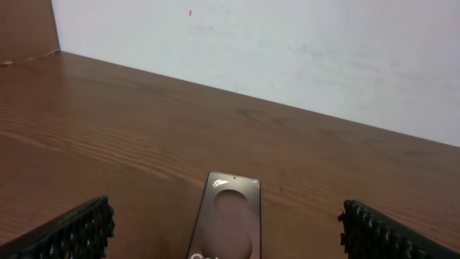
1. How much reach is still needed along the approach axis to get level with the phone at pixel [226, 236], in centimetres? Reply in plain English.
That'd be 11 cm.
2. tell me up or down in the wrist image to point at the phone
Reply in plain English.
Go down.
